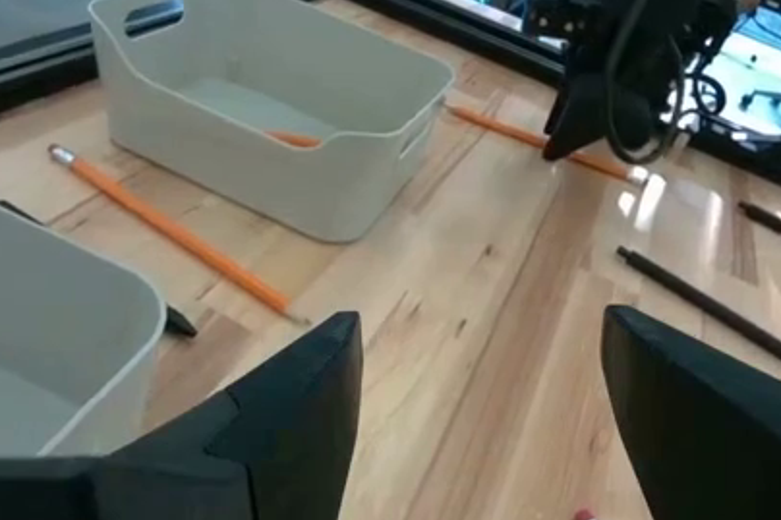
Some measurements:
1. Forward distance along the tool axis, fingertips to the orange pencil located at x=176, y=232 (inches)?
8.6in
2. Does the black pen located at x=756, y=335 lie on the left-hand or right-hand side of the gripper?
right
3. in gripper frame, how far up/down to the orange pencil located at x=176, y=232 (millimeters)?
62mm down
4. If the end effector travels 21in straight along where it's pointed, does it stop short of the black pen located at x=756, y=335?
no
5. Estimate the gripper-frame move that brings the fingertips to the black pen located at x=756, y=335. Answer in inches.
8.2in to the right, then 5.9in down, then 10.3in forward
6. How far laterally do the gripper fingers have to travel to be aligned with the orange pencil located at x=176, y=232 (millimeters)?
143mm to the left
